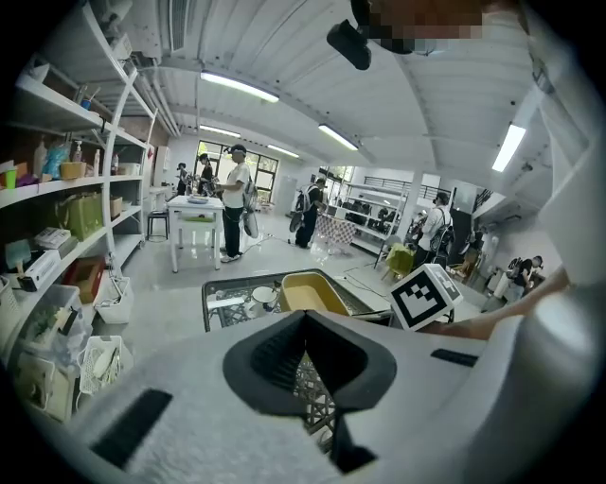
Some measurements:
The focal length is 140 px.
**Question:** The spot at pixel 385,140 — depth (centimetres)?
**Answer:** 270.1 centimetres

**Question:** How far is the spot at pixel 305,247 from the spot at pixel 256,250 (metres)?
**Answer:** 1.152 metres

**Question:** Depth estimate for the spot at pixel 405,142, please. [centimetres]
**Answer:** 240.9 centimetres

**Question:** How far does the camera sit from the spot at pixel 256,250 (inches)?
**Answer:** 97.7 inches

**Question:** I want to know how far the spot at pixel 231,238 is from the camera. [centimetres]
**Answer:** 180.0 centimetres

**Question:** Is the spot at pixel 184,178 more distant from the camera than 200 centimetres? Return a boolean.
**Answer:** true

